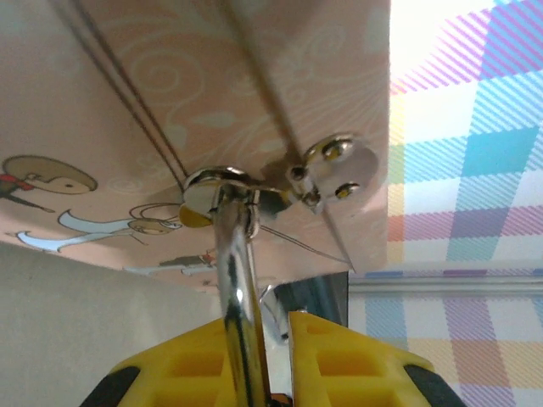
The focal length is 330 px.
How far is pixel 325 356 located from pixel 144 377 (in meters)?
0.036

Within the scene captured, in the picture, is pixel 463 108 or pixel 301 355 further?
pixel 463 108

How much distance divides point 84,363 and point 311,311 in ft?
0.877

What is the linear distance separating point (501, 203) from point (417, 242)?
170 millimetres

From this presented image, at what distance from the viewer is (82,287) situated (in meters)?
0.132

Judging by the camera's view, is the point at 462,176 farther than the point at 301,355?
Yes

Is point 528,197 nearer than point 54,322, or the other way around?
point 54,322

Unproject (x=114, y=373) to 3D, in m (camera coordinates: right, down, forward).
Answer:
(-0.028, 0.032, 0.062)

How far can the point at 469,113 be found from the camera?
17.90 inches

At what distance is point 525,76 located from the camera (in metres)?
0.408

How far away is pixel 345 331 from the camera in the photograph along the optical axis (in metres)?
0.077

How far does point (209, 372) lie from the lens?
0.231 feet

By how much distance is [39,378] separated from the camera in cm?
11.3

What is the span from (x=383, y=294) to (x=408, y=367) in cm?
82.1

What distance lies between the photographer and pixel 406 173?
1.810 ft

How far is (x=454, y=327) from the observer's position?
730mm

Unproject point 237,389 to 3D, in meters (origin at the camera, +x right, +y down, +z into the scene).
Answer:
(-0.005, 0.033, 0.058)
